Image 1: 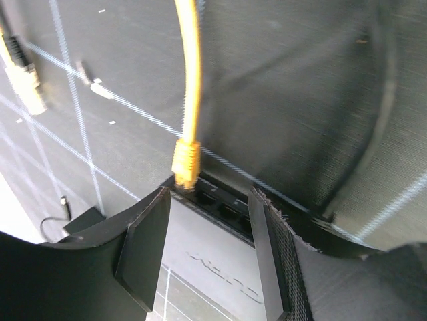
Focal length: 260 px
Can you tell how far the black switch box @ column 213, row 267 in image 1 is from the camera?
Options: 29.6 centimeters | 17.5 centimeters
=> 17.5 centimeters
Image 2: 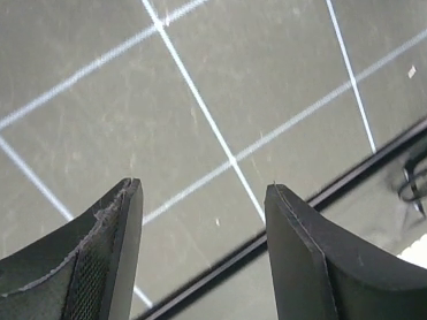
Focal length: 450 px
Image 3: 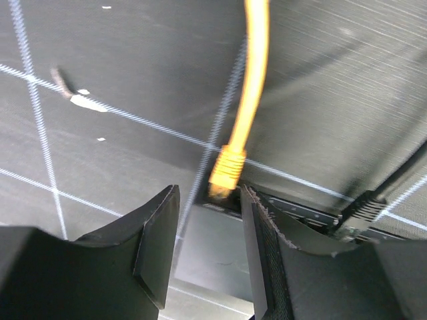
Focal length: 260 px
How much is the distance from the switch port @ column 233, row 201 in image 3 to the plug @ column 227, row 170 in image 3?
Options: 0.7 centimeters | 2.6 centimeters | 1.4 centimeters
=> 2.6 centimeters
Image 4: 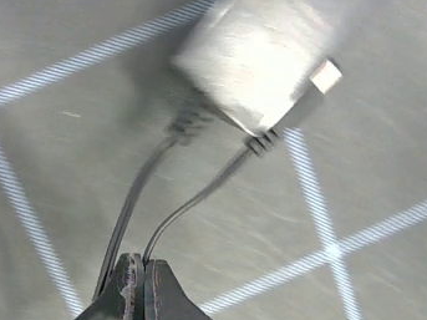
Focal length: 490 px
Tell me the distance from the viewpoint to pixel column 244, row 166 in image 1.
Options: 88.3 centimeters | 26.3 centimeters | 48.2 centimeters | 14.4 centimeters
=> 14.4 centimeters
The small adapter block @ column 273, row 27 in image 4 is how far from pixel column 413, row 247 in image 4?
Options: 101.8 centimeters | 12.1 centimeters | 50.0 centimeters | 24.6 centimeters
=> 12.1 centimeters
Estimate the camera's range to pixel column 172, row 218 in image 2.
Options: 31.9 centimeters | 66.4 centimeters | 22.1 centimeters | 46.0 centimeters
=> 31.9 centimeters
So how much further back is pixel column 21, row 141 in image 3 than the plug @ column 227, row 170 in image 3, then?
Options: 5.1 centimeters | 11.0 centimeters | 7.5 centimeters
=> 5.1 centimeters
